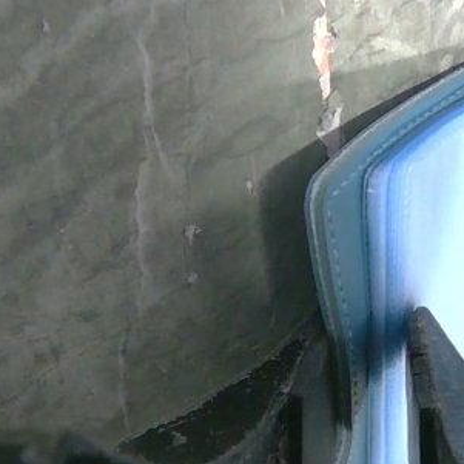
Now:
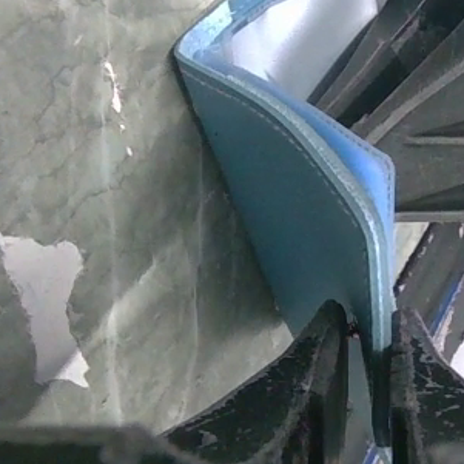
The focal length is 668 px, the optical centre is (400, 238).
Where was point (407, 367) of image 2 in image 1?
on the gripper
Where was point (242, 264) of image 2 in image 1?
out of view
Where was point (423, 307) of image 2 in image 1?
out of view
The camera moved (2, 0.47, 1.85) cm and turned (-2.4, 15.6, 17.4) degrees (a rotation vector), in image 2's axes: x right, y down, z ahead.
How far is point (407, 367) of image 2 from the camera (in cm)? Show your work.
In image 1: it moves with the camera, so can't triangulate
Estimated depth: about 10.5 cm
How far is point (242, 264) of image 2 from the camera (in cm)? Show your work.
In image 1: out of view, so can't triangulate
Estimated depth: about 19.1 cm
